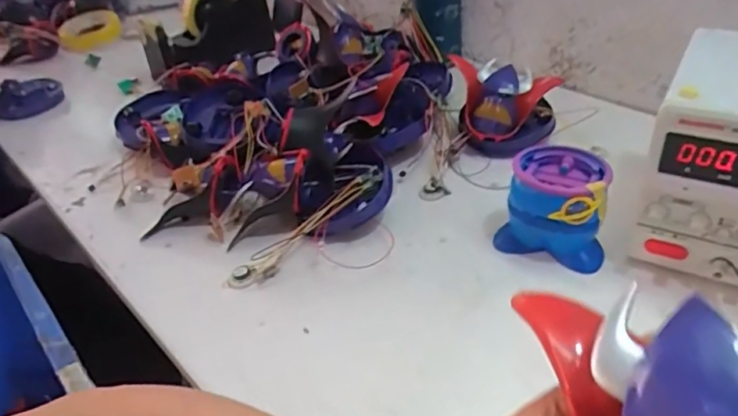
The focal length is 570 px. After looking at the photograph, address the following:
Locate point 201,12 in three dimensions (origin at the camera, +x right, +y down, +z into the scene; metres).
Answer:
(-0.264, -0.307, 0.903)

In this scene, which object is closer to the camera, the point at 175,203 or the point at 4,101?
the point at 175,203

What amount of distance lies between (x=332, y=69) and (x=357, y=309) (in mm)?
333

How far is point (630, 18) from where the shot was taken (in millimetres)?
674

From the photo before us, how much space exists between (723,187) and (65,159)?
2.361 ft

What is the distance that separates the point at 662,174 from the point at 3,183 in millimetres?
1105

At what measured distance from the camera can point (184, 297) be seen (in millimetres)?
515

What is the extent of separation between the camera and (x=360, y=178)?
579mm

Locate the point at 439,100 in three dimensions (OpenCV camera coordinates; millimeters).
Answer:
(87, -133, 707)

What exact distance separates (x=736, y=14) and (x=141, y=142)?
2.177 ft

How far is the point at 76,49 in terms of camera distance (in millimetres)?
1006

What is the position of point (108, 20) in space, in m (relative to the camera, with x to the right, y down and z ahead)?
(-0.478, -0.343, 1.052)

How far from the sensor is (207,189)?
573 millimetres

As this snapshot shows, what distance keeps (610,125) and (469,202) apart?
18.5cm

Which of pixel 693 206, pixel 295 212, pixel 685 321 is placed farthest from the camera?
pixel 295 212

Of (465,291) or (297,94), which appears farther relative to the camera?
(297,94)

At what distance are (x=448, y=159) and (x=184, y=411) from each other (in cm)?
42.8

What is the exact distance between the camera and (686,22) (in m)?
0.624

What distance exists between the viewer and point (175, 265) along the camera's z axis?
55.0cm

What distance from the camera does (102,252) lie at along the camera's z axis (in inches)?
22.69

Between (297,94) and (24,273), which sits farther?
(297,94)

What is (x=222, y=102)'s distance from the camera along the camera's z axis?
0.681 m

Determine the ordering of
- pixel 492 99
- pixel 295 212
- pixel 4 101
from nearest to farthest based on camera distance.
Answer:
pixel 295 212
pixel 492 99
pixel 4 101
